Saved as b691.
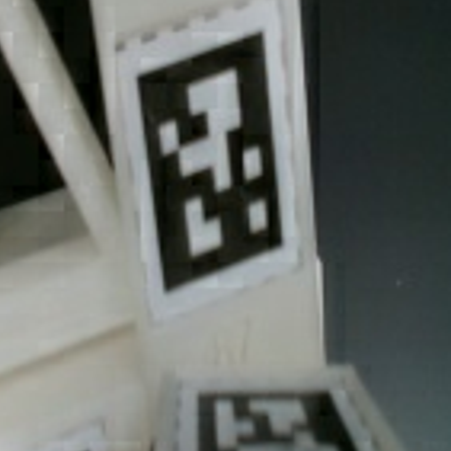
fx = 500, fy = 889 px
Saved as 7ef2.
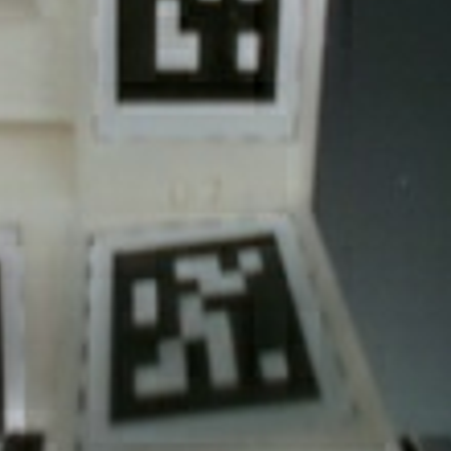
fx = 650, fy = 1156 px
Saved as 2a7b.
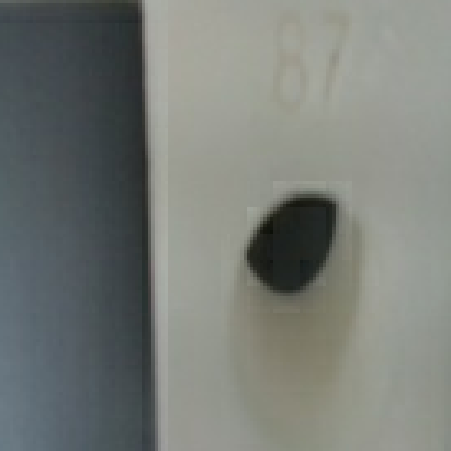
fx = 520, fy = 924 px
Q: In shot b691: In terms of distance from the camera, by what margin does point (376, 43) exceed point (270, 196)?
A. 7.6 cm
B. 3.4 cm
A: A. 7.6 cm
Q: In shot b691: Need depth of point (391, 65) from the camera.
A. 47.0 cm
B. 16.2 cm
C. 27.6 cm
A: B. 16.2 cm
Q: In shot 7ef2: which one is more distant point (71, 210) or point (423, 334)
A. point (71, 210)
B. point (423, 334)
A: B. point (423, 334)
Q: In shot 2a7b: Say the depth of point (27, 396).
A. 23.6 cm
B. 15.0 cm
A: B. 15.0 cm
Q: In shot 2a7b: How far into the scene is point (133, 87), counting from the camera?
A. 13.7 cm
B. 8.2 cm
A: A. 13.7 cm
